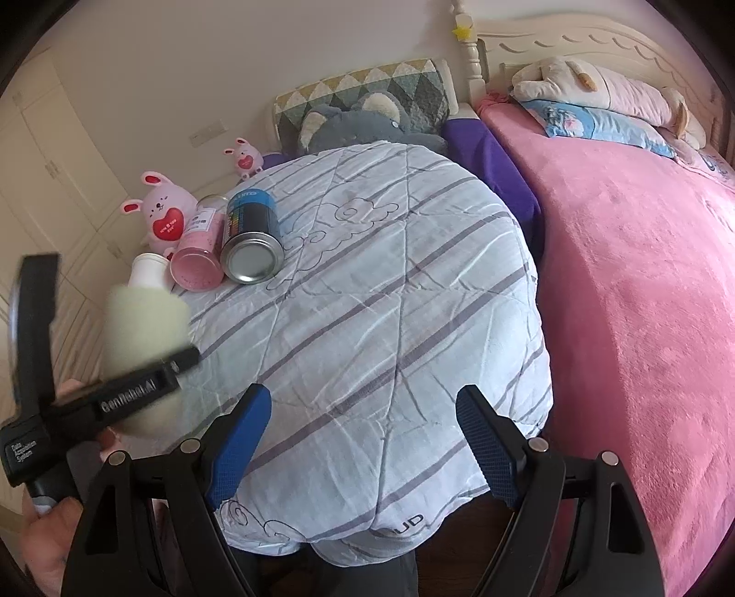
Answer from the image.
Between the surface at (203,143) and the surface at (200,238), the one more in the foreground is the surface at (200,238).
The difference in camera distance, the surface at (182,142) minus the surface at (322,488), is ninety-eight centimetres.
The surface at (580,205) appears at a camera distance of forty centimetres.
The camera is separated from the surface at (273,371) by twenty centimetres.
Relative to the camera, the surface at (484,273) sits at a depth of twenty centimetres.
